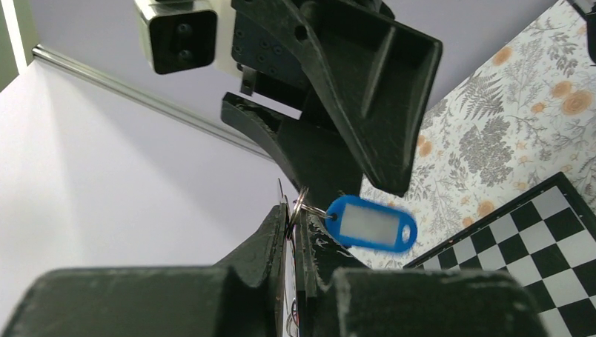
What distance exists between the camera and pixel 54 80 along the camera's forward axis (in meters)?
0.820

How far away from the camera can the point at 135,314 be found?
30 mm

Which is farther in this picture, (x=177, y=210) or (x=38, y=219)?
(x=177, y=210)

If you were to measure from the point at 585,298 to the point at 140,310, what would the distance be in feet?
1.581

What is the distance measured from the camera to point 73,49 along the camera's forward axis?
2.712 feet

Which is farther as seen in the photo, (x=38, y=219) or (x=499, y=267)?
(x=38, y=219)

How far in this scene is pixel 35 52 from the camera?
82.5 centimetres

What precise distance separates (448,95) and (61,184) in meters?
0.901

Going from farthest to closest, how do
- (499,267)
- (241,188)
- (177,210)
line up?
(241,188), (177,210), (499,267)

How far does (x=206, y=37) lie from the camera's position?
0.196 metres

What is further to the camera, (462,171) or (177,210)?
(177,210)

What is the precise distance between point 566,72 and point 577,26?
0.283 ft

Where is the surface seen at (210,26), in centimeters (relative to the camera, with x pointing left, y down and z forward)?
(5.3, -8.5, 19.2)

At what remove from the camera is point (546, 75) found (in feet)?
1.737

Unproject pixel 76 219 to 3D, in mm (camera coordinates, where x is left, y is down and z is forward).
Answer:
(474, 110, 677)

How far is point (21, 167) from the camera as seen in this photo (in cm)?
68.2

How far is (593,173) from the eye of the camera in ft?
1.344

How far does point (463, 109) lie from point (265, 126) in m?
0.623

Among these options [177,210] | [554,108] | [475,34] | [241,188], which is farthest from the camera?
[241,188]

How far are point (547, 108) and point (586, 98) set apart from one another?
5.3 centimetres

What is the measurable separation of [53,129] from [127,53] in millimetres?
255

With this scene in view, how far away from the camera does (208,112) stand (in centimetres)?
92.9

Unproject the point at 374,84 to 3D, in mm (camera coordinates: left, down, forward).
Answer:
(-34, -37, 140)
